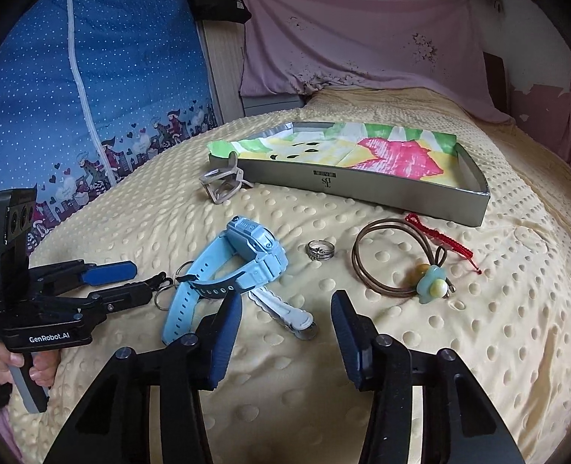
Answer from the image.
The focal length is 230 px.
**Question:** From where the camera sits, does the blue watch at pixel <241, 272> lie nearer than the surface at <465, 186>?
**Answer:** Yes.

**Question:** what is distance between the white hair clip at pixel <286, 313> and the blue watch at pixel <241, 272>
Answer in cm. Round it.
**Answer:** About 4 cm.

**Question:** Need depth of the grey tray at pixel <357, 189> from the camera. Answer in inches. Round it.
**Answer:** About 8 in.

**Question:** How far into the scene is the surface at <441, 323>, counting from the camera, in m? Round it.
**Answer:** About 0.10 m.

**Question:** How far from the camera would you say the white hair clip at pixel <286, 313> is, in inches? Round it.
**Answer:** About 5 in.

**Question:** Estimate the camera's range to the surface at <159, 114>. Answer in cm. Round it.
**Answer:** About 83 cm.

